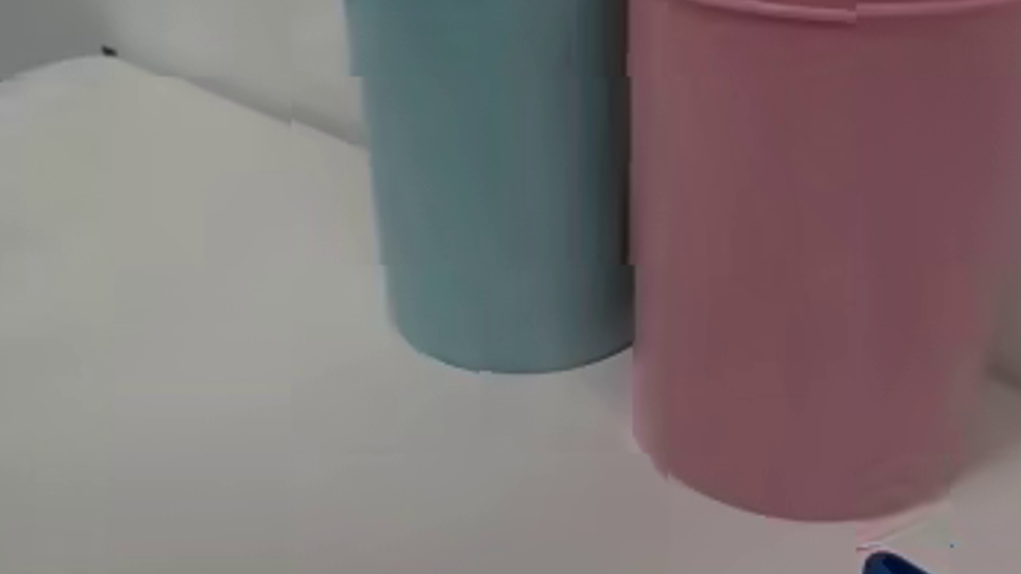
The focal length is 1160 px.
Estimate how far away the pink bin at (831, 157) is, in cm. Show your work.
Physical size ≈ 14.3 cm
Opposite edges: (634, 206), (1019, 206)
Size in the image = 1019 − 634 = 385 px
Distance = focal length × physical size / size in the image = 1160 × 14.3 / 385 = 43.1 cm
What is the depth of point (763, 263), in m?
0.430
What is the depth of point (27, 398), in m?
0.605
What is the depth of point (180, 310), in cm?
67.2
